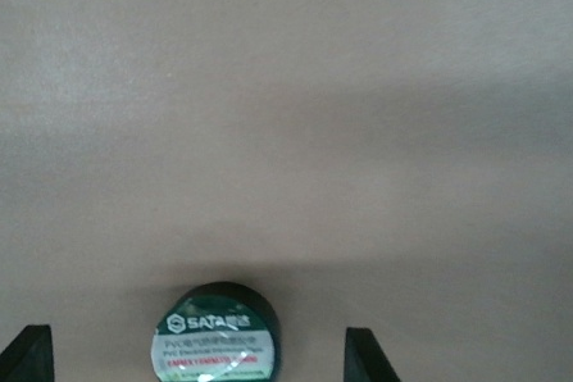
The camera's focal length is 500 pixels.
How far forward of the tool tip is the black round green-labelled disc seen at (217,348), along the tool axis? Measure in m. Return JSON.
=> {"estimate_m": 0.03}
